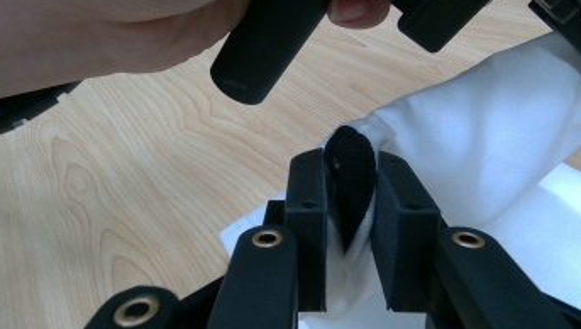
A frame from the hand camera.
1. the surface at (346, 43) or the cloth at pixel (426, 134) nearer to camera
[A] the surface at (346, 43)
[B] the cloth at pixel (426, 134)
B
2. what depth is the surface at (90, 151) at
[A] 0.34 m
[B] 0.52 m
A
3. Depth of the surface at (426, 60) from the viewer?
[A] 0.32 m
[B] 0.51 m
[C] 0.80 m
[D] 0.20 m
A
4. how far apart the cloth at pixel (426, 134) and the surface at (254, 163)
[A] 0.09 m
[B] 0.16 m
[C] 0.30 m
B
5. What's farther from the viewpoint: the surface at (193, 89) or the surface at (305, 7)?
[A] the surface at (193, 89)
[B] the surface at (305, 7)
A
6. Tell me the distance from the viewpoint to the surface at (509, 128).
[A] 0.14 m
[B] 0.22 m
A
